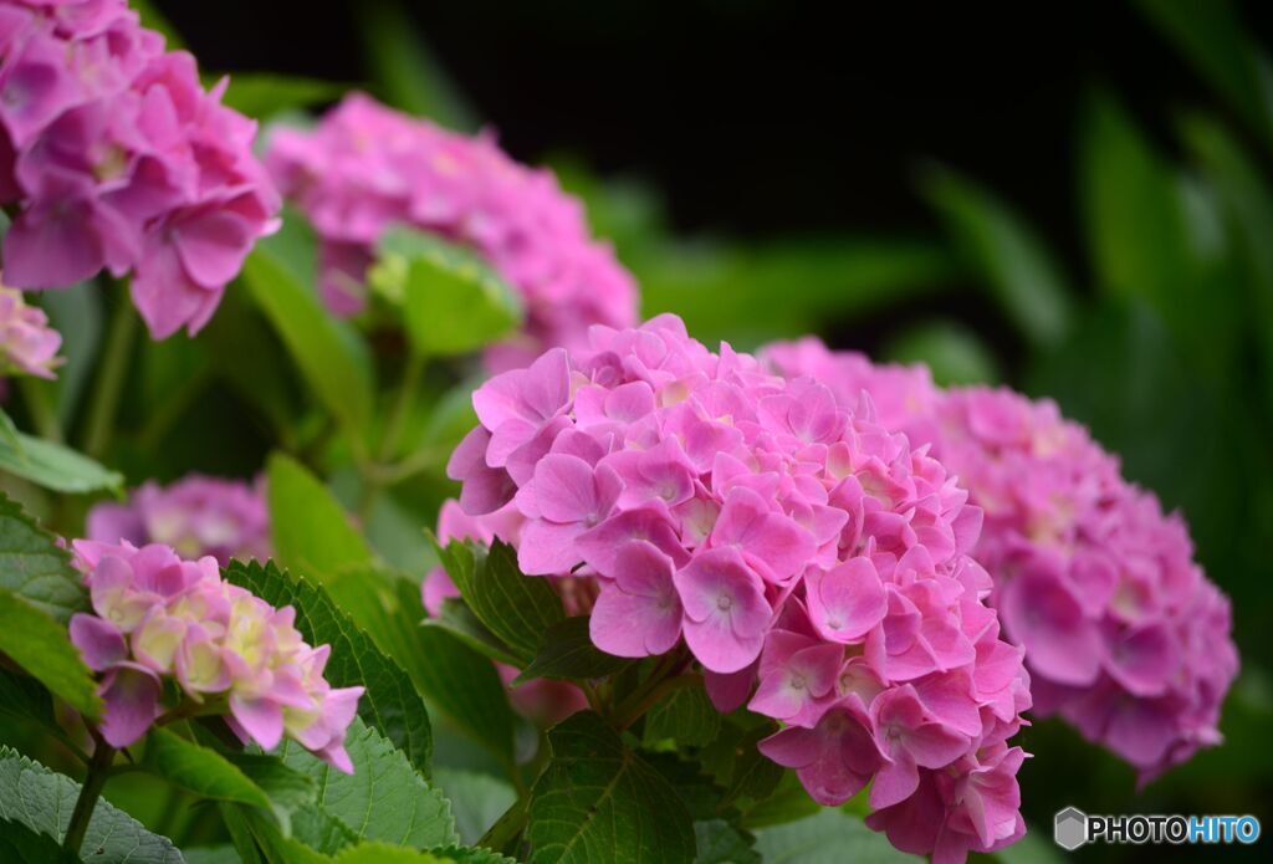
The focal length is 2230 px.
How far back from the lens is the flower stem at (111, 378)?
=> 0.843m
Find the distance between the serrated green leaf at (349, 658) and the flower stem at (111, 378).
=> 0.293m
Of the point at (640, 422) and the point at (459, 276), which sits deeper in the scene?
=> The point at (459, 276)
